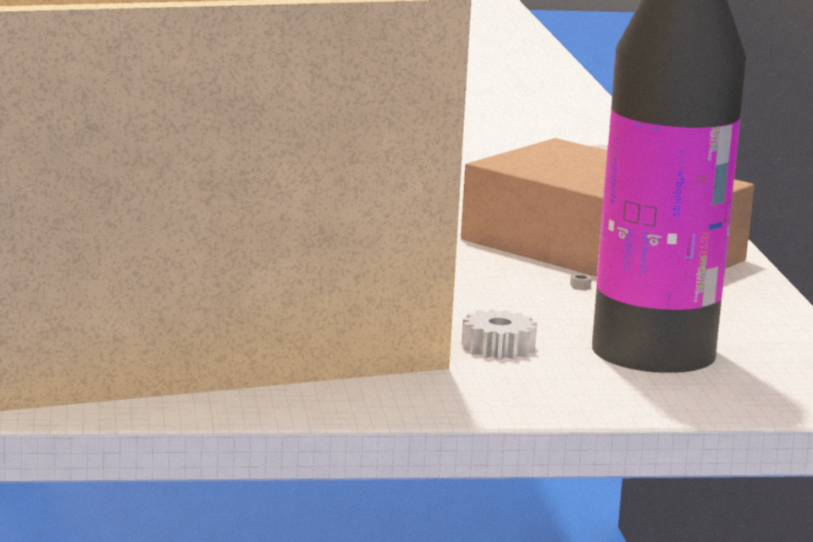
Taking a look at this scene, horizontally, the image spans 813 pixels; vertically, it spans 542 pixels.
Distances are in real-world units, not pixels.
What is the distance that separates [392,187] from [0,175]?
0.223 metres

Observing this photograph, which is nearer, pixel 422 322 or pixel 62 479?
pixel 62 479

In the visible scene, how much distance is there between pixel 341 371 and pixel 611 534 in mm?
1587

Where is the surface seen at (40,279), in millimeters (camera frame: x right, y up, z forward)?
(-197, -4, 1175)

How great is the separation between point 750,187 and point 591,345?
23.2 centimetres

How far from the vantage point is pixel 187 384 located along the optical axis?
1.227m

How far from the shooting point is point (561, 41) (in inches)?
225.87

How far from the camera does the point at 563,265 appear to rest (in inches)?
58.52

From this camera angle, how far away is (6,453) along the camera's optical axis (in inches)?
45.86

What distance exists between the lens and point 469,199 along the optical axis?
152.5 centimetres

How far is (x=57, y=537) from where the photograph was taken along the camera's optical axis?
2704 millimetres

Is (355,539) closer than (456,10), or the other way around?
(456,10)

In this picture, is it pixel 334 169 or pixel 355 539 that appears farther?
pixel 355 539

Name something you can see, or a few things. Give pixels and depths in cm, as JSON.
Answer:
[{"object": "gear", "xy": [499, 334], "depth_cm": 130.2}]

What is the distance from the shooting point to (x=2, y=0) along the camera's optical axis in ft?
4.973

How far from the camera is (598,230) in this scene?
1.462 meters

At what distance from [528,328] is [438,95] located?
167 millimetres

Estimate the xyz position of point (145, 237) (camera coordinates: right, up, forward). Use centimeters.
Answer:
(-14.2, 1.8, 119.0)
